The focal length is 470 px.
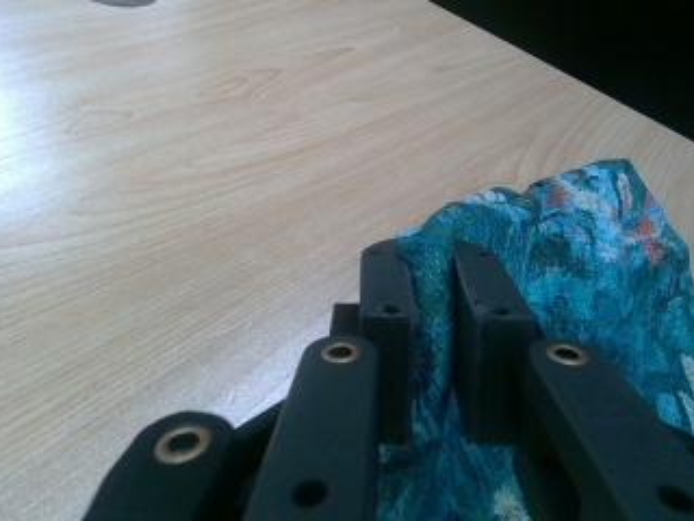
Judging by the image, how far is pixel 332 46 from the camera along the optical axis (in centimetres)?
34.0

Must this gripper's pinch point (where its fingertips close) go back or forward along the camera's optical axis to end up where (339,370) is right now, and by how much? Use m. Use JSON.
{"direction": "back", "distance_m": 0.042}

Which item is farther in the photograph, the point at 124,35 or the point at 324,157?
the point at 124,35

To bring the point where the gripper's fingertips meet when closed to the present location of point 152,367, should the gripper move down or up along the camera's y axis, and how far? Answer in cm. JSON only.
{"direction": "down", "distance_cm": 2.8}

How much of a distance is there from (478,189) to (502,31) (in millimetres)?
277

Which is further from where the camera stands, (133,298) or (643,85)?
(643,85)

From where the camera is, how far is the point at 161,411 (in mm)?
150

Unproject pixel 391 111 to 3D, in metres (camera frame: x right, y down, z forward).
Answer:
(0.029, -0.094, 0.295)

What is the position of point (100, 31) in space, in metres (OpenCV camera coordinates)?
(-0.150, -0.140, 0.298)

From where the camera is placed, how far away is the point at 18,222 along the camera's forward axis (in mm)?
190

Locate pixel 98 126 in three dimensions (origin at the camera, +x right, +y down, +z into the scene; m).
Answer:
(-0.120, -0.065, 0.236)

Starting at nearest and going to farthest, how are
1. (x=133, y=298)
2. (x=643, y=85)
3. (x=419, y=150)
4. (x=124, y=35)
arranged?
(x=133, y=298), (x=419, y=150), (x=124, y=35), (x=643, y=85)

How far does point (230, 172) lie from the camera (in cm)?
23.0

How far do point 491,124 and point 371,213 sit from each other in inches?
5.27

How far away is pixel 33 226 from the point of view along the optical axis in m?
0.189

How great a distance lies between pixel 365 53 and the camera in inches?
13.49

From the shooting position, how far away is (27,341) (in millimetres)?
158

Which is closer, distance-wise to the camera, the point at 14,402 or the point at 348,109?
the point at 14,402

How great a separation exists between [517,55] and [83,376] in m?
0.395

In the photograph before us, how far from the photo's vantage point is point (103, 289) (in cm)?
17.6

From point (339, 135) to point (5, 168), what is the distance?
0.155m

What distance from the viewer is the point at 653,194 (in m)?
0.287

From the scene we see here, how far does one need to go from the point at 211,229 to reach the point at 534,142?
21.6cm

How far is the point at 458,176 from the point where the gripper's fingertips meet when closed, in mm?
164

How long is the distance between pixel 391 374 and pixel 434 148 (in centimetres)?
21.6

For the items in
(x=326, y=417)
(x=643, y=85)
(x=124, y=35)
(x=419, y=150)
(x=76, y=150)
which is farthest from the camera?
(x=643, y=85)

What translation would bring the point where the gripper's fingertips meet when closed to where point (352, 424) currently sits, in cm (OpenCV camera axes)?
(-1.7, 1.3, -5.4)
